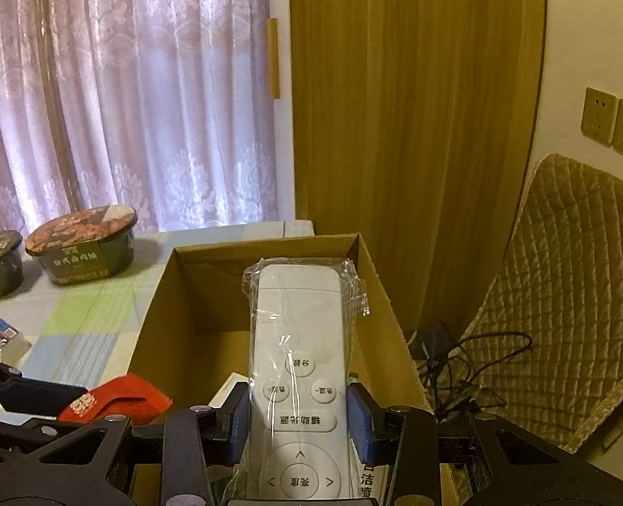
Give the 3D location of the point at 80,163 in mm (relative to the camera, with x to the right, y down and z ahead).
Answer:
(-942, -397, 1381)

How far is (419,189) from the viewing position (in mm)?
751

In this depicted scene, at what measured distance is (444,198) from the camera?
2.523 feet

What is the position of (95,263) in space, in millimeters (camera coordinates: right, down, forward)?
(-350, 10, 566)

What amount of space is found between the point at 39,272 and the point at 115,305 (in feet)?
0.794

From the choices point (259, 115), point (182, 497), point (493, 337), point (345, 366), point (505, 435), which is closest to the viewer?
point (182, 497)

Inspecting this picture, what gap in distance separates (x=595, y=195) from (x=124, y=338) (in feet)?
2.415

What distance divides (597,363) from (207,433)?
0.599m

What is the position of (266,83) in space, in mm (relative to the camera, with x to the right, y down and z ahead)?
(-162, -639, 1360)

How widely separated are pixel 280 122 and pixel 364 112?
19.01 inches

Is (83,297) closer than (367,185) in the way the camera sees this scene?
Yes

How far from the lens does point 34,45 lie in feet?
3.476

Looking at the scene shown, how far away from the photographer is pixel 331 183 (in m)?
0.722

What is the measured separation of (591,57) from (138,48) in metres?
1.425

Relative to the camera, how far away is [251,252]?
0.426 metres

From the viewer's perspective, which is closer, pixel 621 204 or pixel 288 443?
pixel 288 443

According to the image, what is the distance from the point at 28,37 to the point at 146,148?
0.728 m

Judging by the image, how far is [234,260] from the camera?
1.404ft

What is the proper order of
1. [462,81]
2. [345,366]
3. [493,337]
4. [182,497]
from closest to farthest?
[182,497] < [345,366] < [462,81] < [493,337]

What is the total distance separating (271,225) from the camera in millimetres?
736

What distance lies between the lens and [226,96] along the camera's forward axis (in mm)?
1374

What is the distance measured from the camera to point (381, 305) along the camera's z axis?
0.342m

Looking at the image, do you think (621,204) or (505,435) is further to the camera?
(621,204)
